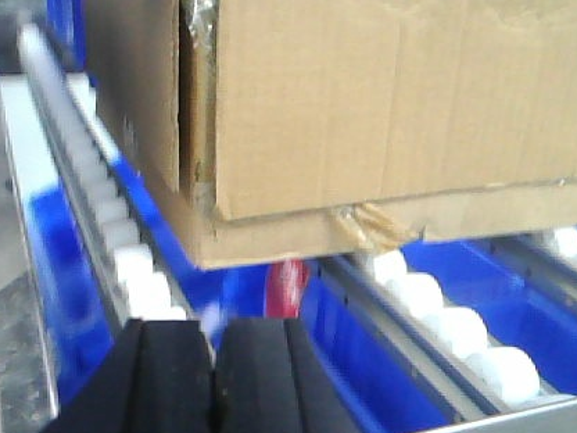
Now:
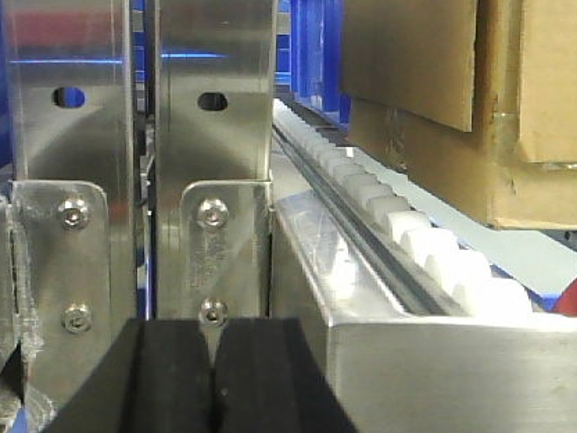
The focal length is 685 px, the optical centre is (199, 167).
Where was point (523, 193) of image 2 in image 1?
[224, 239]
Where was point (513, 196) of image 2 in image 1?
[216, 242]
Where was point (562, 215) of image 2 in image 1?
[255, 252]
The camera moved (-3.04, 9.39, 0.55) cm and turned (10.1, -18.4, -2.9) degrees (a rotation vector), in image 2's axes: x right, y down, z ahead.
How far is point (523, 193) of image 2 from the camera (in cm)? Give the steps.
In image 1: (224, 239)
Lens distortion: small
Without the rotation = (224, 239) rotated by (-10.1, 18.4, 2.9) degrees = (453, 382)
Parallax in y = 382 - 193 = 189 px
Pixels from centre = 382 - 167 = 215 px
Depth = (focal length × move down - pixels from centre × move ahead) / parallax = (685 × 9.39 - 215 × 0.55) / 189 = (6432.15 - 118.25) / 189 = 6313.9 / 189 = 33.4 cm
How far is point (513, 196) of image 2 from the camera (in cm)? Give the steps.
In image 1: (216, 242)
Lens distortion: small
Without the rotation = (216, 242) rotated by (-10.1, 18.4, 2.9) degrees = (444, 385)
Parallax in y = 385 - 196 = 189 px
Pixels from centre = 385 - 167 = 218 px
Depth = (focal length × move down - pixels from centre × move ahead) / parallax = (685 × 9.39 - 218 × 0.55) / 189 = (6432.15 - 119.9) / 189 = 6312.25 / 189 = 33.4 cm
